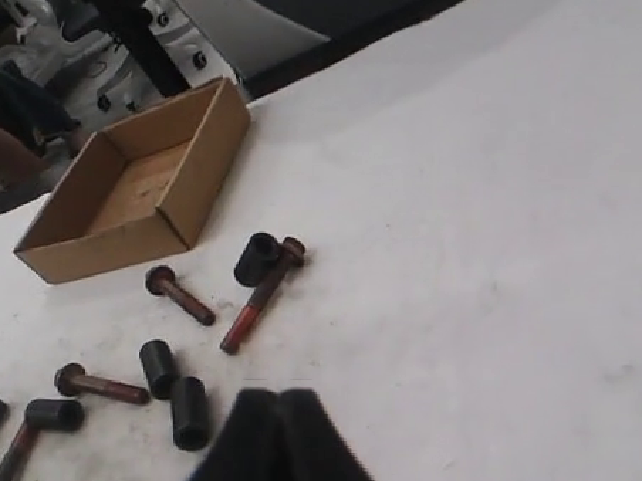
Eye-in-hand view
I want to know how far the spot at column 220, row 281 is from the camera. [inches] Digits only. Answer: 16.7
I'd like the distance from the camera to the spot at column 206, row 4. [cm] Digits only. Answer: 59.5
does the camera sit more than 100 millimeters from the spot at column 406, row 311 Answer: yes
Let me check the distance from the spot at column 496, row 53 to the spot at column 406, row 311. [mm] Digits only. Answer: 207
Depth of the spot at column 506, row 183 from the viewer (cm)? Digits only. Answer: 36.0
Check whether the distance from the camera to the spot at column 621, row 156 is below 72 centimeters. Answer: yes
